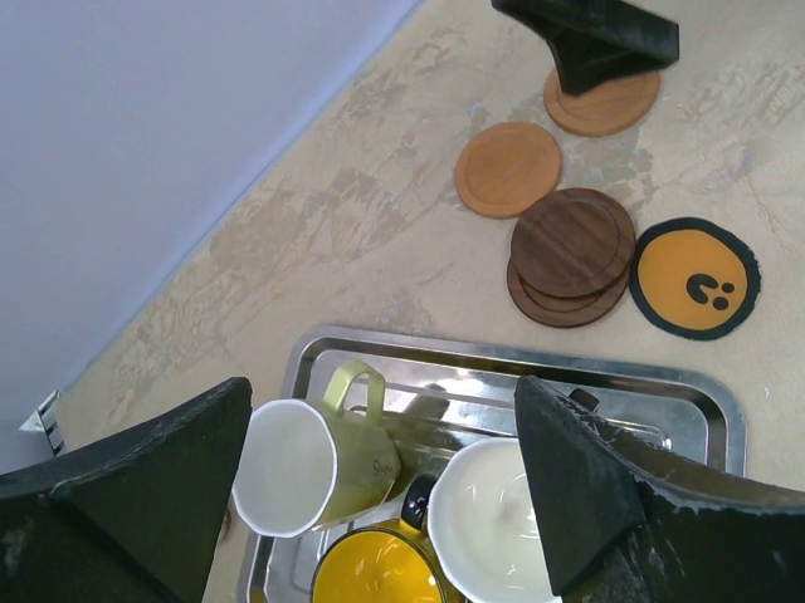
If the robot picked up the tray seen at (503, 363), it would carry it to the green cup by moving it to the left in the frame.
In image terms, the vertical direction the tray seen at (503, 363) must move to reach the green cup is down.
